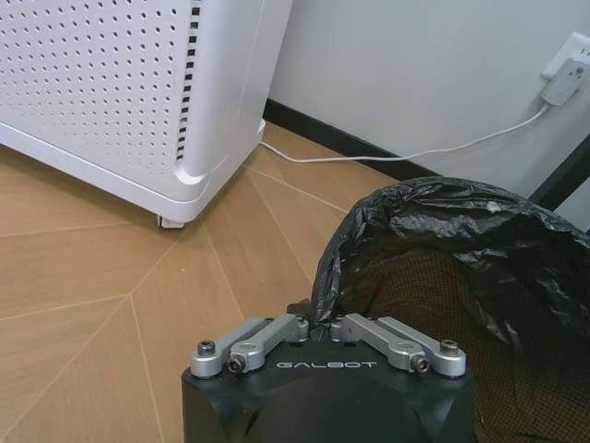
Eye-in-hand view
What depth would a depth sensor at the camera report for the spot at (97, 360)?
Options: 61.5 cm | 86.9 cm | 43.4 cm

43.4 cm

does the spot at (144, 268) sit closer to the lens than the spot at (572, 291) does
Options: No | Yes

No

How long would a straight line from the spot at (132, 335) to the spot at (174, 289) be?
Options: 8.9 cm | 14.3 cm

8.9 cm

